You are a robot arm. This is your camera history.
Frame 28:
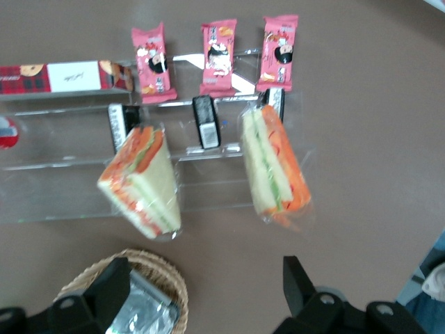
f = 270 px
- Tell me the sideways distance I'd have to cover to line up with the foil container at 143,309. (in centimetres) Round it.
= left: 14
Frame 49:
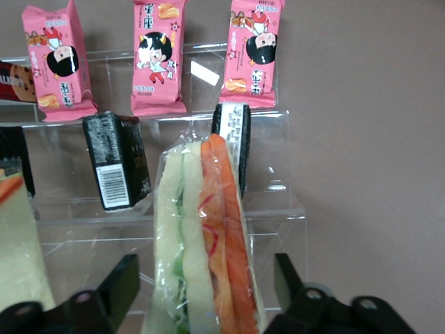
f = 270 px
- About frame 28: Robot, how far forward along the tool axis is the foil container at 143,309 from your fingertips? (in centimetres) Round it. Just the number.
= 29
